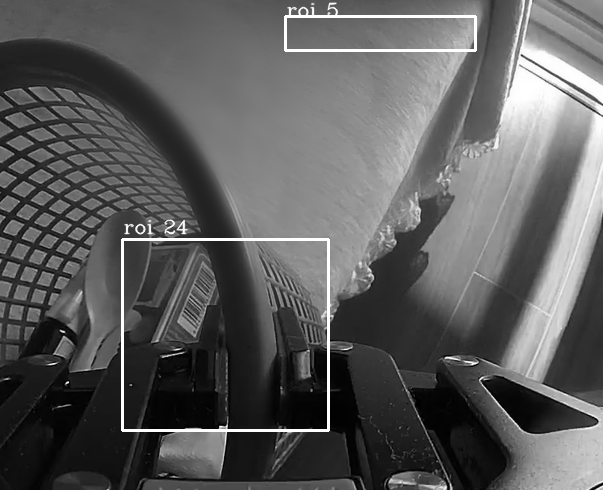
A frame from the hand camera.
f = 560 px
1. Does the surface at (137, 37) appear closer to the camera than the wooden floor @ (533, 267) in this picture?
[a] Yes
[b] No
a
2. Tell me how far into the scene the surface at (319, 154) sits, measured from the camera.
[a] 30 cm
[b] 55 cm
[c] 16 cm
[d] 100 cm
a
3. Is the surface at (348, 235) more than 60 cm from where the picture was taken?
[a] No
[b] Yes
a
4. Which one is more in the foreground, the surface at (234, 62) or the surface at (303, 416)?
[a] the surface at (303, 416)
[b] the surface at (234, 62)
a
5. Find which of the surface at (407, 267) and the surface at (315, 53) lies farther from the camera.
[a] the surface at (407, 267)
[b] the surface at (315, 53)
a
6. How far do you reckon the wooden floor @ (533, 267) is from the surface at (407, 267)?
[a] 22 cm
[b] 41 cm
a
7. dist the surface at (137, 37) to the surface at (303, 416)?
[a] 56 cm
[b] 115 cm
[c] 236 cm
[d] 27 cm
d
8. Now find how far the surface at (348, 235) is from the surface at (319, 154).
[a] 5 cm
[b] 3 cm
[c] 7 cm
a
